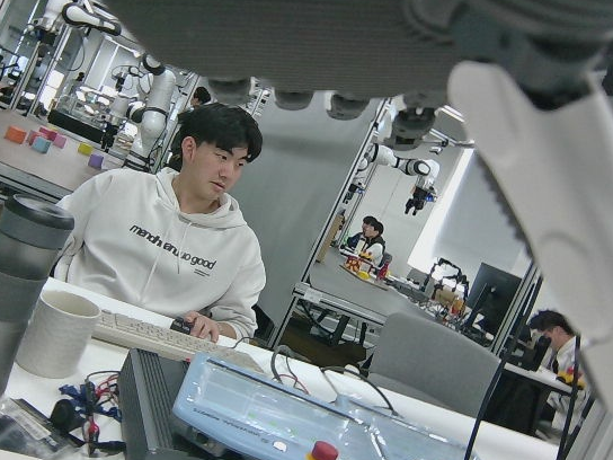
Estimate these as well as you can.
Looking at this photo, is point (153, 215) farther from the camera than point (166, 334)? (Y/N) Y.
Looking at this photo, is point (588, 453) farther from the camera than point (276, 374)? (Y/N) N.
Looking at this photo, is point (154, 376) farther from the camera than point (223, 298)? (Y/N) N.
